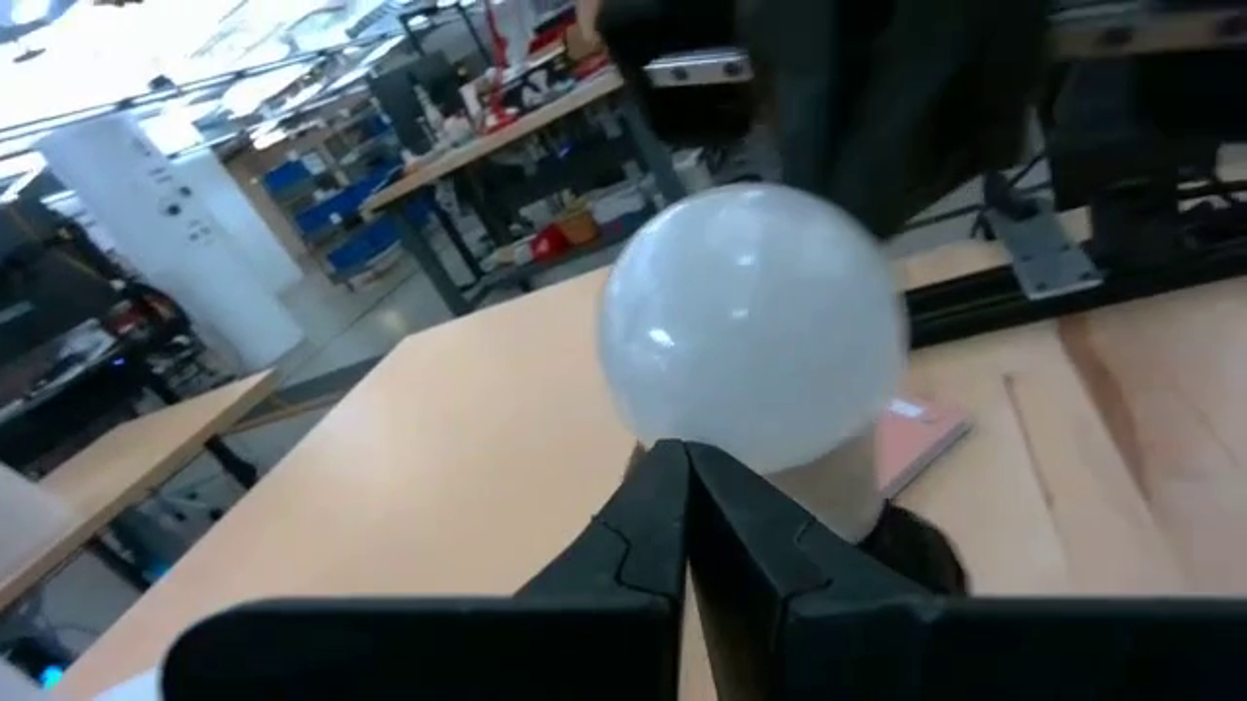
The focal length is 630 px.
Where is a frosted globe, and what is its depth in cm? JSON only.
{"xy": [751, 330], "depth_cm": 11.2}
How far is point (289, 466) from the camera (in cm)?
98.7
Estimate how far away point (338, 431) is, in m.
1.023
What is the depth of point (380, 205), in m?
2.666
